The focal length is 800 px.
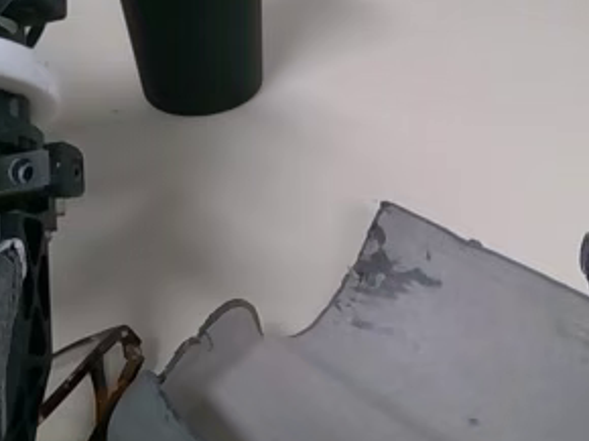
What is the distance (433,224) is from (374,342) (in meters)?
0.057

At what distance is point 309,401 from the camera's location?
24.1 centimetres

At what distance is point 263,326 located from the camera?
0.874 ft

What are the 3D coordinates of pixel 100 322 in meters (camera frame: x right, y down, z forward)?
(-0.067, 0.035, 0.271)

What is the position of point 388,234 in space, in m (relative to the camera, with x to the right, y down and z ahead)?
(0.033, 0.005, 0.289)

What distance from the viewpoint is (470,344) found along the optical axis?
254 mm

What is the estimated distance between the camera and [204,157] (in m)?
0.353

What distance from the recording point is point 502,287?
0.271m

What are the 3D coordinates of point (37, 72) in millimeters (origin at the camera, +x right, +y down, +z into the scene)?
(-70, -41, 214)

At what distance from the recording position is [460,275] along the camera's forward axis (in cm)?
27.5

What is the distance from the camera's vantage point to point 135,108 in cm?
39.1

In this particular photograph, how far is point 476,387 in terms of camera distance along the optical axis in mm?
242

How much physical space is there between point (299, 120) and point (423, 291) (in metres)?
0.131

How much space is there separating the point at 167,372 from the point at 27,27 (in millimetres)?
115

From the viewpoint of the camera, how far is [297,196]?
324 mm
